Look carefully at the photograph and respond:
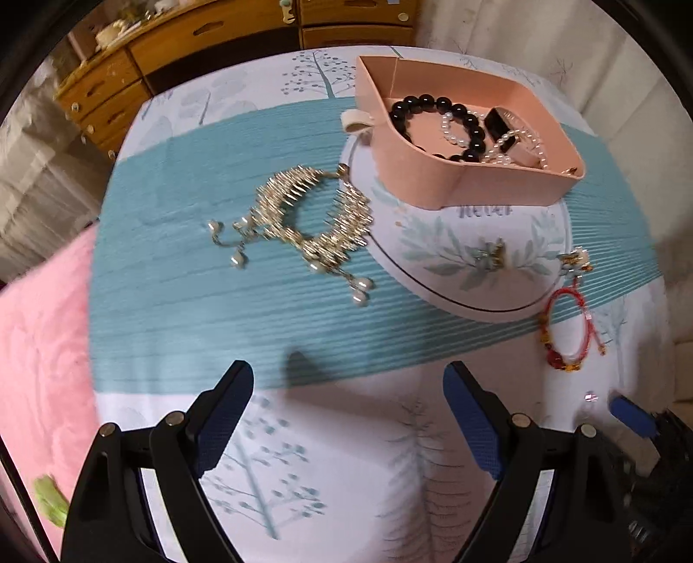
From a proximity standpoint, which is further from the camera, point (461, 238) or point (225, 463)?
point (461, 238)

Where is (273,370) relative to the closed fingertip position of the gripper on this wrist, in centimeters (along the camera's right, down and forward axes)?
(-4.0, 0.8, 1.1)

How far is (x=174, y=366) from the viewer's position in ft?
0.459

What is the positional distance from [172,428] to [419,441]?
0.414 feet

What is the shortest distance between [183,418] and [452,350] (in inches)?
5.45

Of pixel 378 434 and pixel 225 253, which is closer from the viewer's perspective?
pixel 378 434

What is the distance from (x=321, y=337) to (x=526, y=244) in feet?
0.525

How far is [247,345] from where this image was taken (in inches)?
5.68

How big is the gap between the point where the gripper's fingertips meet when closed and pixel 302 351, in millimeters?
27

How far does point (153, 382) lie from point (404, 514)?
0.596 feet

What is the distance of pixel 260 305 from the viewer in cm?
15.0

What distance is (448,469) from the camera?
12.7 cm

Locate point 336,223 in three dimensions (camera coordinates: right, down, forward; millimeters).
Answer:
(-6, -44, 162)

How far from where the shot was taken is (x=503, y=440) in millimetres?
61

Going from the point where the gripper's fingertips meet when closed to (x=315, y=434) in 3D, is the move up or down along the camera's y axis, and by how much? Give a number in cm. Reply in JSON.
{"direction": "down", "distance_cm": 4.3}

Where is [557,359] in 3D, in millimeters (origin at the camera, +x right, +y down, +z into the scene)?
(144, 45, 134)

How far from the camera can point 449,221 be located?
165 millimetres

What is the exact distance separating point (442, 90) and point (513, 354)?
0.757 feet

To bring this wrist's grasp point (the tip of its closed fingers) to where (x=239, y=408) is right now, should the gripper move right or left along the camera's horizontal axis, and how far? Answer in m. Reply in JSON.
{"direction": "left", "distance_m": 0.043}

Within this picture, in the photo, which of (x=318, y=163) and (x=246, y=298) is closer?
(x=246, y=298)

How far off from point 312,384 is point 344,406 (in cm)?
2.1

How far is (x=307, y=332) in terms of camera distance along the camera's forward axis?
0.481 feet

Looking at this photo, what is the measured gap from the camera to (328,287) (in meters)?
0.153

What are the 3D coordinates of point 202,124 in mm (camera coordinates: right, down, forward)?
(-136, -162, 190)

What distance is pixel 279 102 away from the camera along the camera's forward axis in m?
0.195
